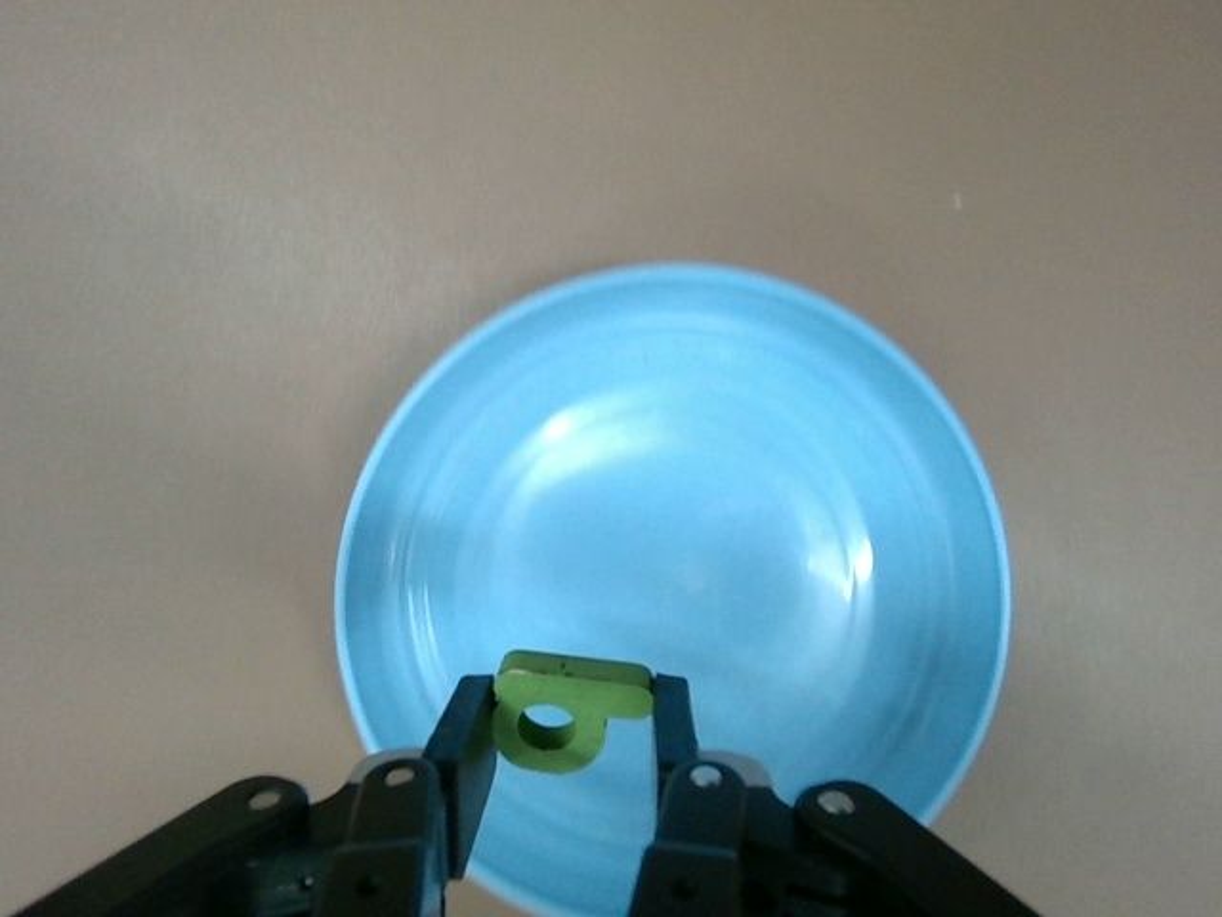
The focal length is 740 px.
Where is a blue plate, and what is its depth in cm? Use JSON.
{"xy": [680, 469], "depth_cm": 23.7}
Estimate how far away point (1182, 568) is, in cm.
24.8
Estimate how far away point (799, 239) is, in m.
0.240
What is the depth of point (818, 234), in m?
0.240
